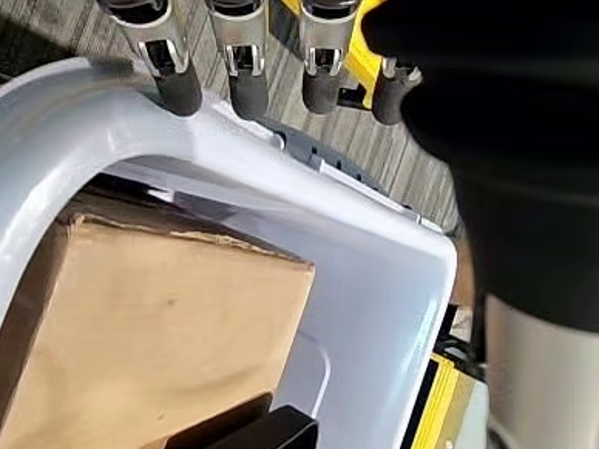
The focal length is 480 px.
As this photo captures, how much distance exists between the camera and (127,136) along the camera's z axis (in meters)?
0.13

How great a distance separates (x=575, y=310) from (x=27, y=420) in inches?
8.79

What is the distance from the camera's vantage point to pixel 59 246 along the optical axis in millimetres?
198

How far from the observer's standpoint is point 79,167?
120mm

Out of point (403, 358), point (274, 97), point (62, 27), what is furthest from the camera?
point (274, 97)

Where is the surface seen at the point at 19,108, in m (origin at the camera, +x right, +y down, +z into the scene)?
(-0.069, -0.029, 0.115)

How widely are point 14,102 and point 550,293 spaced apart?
121 mm

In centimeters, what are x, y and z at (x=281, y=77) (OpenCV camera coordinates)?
(-3.6, -29.2, 95.0)

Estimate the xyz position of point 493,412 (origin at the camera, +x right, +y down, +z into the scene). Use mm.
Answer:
(32, 31, 83)

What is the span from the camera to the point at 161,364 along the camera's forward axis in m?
0.28

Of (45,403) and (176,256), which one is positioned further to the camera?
(176,256)

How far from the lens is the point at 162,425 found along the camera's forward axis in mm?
297

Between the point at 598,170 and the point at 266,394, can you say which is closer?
the point at 598,170

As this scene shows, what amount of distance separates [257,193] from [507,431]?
0.14 meters

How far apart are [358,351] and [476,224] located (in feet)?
1.38

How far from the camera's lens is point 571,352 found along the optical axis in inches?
2.59

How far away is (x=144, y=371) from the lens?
265 mm

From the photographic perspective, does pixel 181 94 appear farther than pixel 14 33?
No

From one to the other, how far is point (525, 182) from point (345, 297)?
426mm

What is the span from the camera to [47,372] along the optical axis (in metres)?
0.21

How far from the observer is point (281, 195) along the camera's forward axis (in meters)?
0.20

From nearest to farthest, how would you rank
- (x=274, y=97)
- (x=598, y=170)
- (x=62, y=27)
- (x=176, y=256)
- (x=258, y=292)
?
(x=598, y=170) → (x=176, y=256) → (x=258, y=292) → (x=62, y=27) → (x=274, y=97)

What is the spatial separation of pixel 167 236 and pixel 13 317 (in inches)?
3.07
